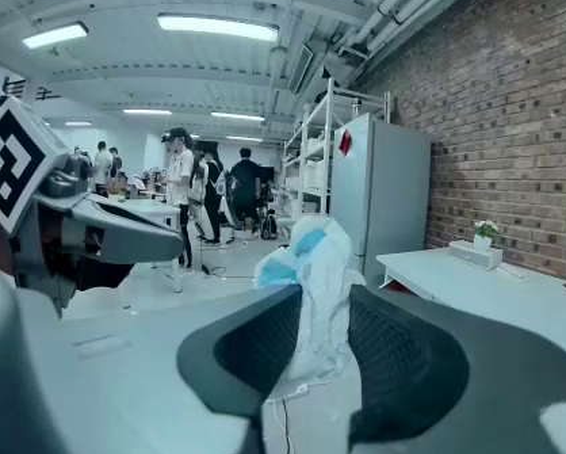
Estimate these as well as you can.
depth to the point at (267,34) (cm) = 141
foreground pick, the point at (253,198) vs the point at (297,92) = point at (297,92)
closer to camera (the point at (389,31) vs the point at (378,54)) = point at (389,31)
the point at (381,278) or the point at (276,157) nearer camera = point at (381,278)
